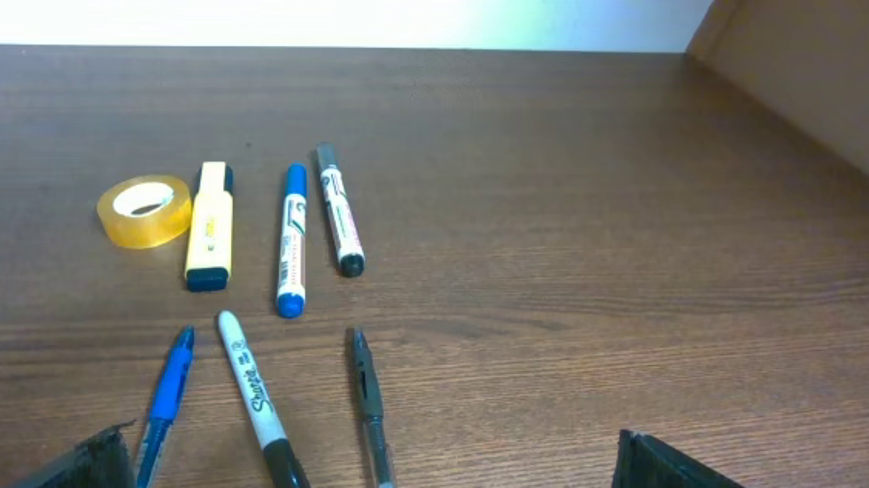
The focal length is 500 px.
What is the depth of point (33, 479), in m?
0.072
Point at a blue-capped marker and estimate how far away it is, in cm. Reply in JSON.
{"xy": [296, 183], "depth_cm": 35.6}
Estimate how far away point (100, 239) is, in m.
0.323
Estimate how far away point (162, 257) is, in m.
0.315
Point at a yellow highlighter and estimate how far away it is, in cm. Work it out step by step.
Location: (210, 233)
Opposite edges: (191, 226), (231, 227)
Apparent span = sqrt((231 - 191)^2 + (227 - 226)^2) = 40 px
True span ≈ 2.5 cm
Depth = focal length * true span / apparent span = 500 * 2.5 / 40 = 31.2 cm
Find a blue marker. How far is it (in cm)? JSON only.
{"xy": [170, 393], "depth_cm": 24.0}
